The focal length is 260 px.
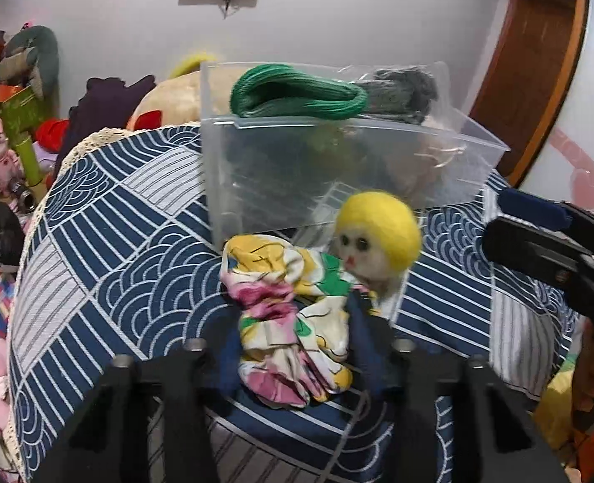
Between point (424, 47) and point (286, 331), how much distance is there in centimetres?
202.8

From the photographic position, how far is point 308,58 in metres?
1.237

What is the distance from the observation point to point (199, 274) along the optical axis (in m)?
0.132

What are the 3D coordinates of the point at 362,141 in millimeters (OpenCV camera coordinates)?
(33, -50, 120)

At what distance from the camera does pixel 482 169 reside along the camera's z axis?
18.1 centimetres

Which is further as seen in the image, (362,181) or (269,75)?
(362,181)

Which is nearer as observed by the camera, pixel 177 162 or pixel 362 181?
pixel 362 181

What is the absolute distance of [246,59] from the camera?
115.8 cm

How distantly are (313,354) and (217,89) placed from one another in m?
0.233

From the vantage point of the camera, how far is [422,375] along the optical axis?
62 mm

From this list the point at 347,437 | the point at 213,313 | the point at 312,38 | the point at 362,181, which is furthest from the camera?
the point at 312,38

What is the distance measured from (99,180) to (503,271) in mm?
349

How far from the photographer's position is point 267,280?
110 mm

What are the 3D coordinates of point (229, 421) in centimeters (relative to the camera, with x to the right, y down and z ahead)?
(-2.9, 7.8, 8.8)

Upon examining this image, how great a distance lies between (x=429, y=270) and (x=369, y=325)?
8.8 cm

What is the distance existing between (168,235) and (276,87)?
0.107 meters

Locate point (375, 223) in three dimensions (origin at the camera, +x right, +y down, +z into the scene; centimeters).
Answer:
(3.6, -0.8, 11.5)

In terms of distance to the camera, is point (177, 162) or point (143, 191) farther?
point (177, 162)

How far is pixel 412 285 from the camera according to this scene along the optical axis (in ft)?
0.475

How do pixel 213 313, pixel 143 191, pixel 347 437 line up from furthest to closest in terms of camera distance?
pixel 143 191
pixel 213 313
pixel 347 437

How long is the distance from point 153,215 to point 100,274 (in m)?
0.054

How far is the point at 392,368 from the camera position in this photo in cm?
7.1

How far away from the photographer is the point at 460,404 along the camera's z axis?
0.185 ft
